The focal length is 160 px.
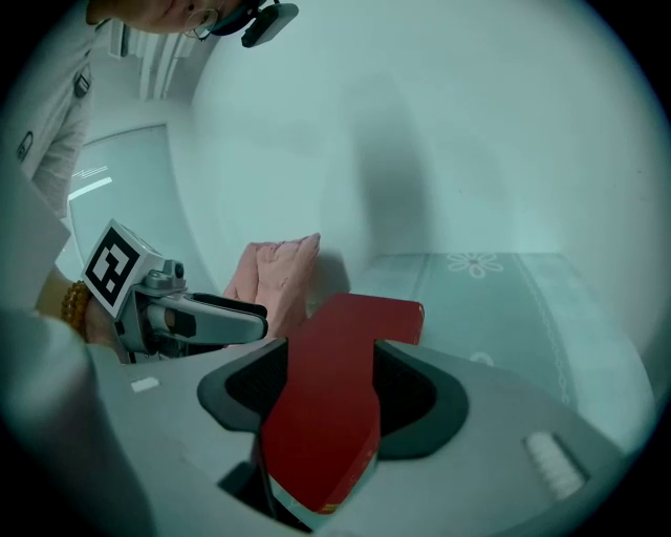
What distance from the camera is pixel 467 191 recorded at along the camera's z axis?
0.33 m

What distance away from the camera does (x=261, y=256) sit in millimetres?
808

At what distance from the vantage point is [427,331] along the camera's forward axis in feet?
0.79

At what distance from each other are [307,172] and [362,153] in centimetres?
24.0

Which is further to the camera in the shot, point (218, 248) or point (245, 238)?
point (218, 248)

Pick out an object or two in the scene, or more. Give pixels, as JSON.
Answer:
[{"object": "book", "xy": [326, 421]}]

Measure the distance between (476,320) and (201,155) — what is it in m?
2.06

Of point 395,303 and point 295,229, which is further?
point 295,229

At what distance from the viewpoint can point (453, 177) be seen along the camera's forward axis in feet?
1.09

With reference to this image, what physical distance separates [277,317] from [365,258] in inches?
14.72

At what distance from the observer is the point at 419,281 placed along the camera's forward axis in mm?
366

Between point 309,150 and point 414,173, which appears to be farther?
point 309,150

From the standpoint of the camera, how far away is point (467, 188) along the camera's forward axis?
0.32 meters

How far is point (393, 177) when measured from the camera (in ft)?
1.39

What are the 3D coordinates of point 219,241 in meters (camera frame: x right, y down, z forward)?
(-1.149, -0.232, 1.383)

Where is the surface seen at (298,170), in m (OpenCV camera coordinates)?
(-0.150, -0.394, 0.597)

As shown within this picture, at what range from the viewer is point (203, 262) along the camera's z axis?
4.497 ft

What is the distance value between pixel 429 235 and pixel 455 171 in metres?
0.20
